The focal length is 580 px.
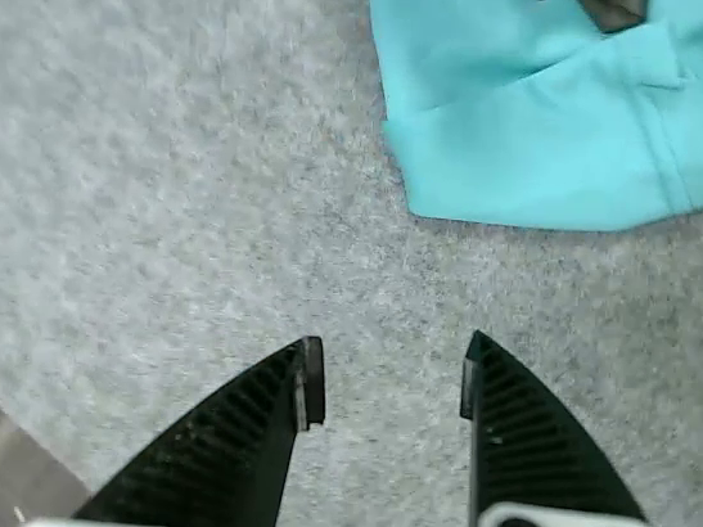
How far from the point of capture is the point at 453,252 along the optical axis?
22.9 cm

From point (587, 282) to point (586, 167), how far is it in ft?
0.15

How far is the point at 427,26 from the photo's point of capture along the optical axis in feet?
0.68

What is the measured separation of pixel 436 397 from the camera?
0.24 meters

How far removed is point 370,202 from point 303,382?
0.390 feet

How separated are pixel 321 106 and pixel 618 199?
11.4 centimetres

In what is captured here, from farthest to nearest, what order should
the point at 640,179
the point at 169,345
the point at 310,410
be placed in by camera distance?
1. the point at 169,345
2. the point at 640,179
3. the point at 310,410

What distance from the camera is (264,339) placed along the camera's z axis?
242 mm

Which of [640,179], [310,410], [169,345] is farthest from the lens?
[169,345]

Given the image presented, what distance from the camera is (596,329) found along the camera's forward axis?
0.23 metres

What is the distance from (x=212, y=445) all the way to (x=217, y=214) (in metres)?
0.15

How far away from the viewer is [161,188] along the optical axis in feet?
0.78

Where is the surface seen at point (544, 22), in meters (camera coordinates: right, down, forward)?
(0.067, -0.084, 0.205)

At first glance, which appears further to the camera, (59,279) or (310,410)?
(59,279)

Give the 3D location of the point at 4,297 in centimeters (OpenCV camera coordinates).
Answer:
(-15.1, 1.5, 25.3)

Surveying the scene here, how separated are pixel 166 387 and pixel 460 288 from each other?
131mm

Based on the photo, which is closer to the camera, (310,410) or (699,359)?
(310,410)

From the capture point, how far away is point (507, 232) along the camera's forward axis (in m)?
0.23

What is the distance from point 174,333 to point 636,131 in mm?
193

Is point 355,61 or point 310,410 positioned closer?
point 310,410

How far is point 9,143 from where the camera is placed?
24.3 centimetres

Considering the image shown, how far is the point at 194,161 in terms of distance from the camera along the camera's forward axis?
23.5cm

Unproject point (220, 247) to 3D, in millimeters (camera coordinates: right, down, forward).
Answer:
(-54, -7, 238)
